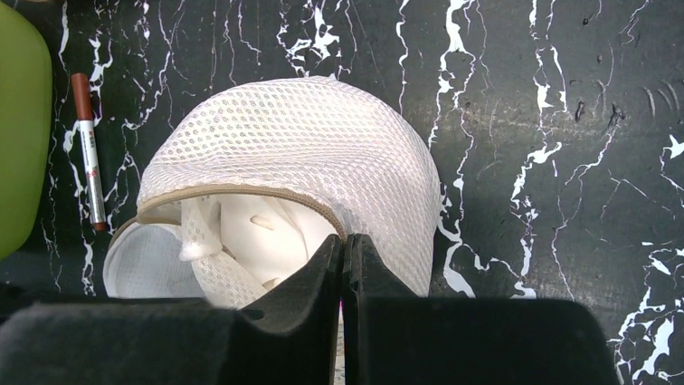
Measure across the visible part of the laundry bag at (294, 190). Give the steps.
Actual size ≈ 17.6 cm
Endpoints: (137, 202), (437, 181)
Size in pixels = √((437 − 137)² + (202 − 181)²) = 301 px
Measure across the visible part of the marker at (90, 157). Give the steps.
Actual size ≈ 14.0 cm
Endpoints: (79, 74), (100, 230)
Size in pixels = √((100 − 79)² + (230 − 74)²) = 157 px
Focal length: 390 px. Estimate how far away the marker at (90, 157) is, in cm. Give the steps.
Distance from the camera = focal length × actual size / size in pixels = 390 × 14.0 / 157 = 34.8 cm
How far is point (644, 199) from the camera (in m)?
0.247
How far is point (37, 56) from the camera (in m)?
0.344
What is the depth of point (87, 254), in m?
0.369
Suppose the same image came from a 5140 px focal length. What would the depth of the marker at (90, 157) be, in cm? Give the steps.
Distance from the camera = focal length × actual size / size in pixels = 5140 × 14.0 / 157 = 458.3 cm
